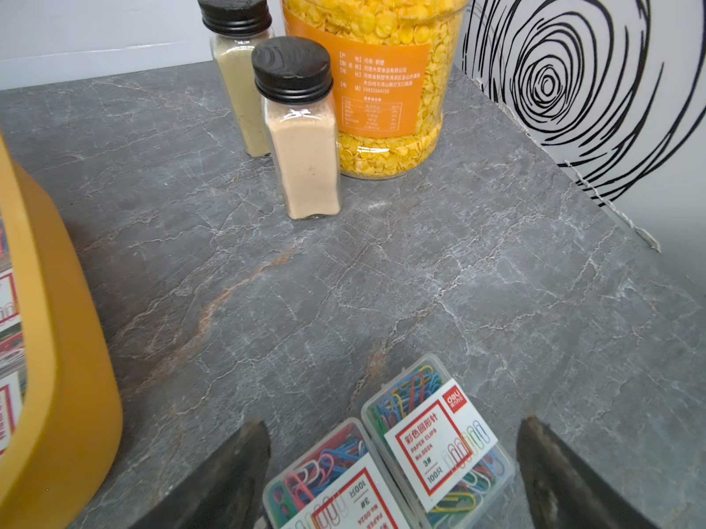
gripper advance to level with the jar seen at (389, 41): 15.2 cm
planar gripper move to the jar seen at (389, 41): 0.4 cm left, then 12.0 cm up
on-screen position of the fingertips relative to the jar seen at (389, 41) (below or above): below
